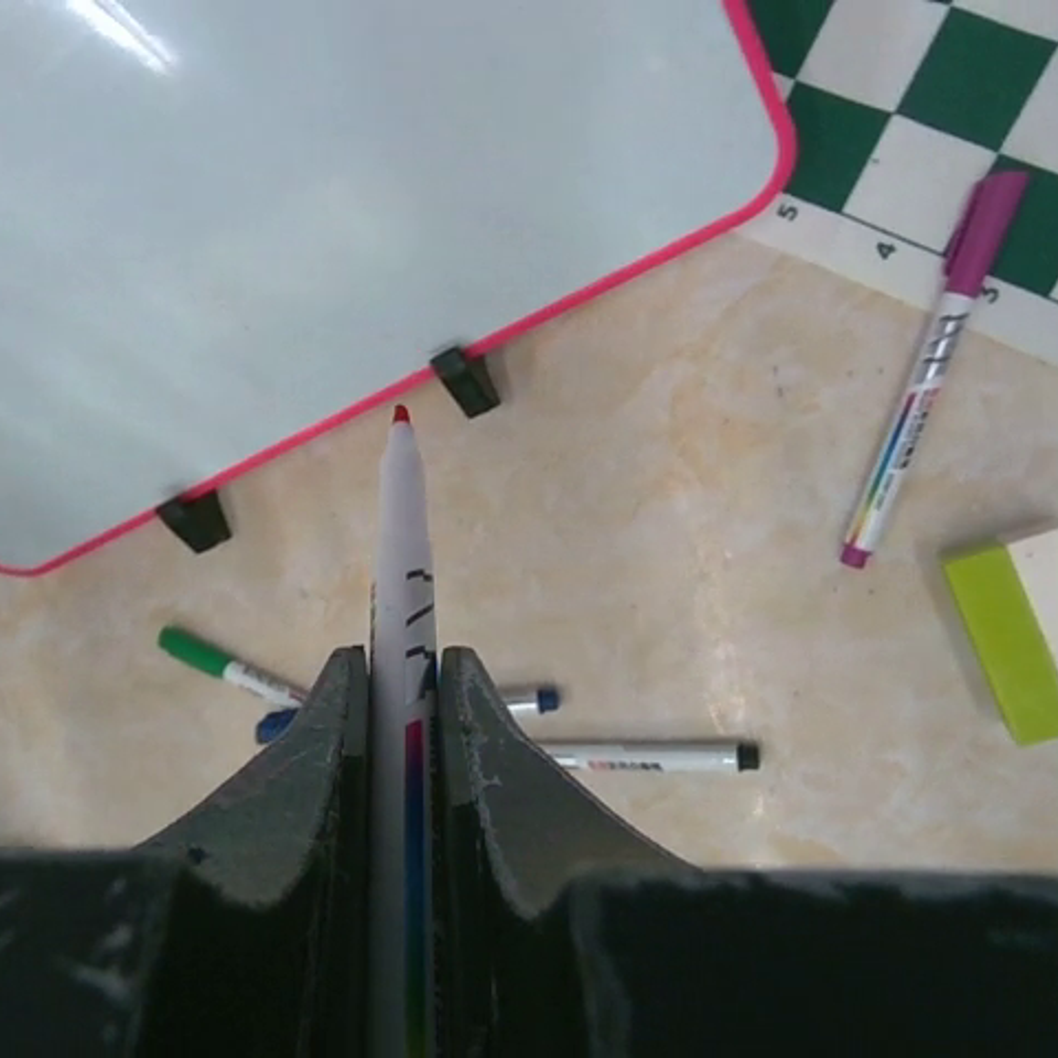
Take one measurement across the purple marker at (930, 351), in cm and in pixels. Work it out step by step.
Physical span ≈ 14.1 cm
Edges: (842, 563), (1005, 173)
Span in pixels = sqrt((1005 - 842)^2 + (563 - 173)^2) = 423 px
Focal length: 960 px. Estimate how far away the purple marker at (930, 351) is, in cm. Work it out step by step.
Depth = focal length * physical span / span in pixels = 960 * 14.1 / 423 = 32.0 cm
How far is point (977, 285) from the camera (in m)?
0.321
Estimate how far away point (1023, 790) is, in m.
0.335
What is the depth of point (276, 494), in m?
0.452
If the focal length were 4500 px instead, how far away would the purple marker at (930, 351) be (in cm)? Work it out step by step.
Depth = focal length * physical span / span in pixels = 4500 * 14.1 / 423 = 150.0 cm
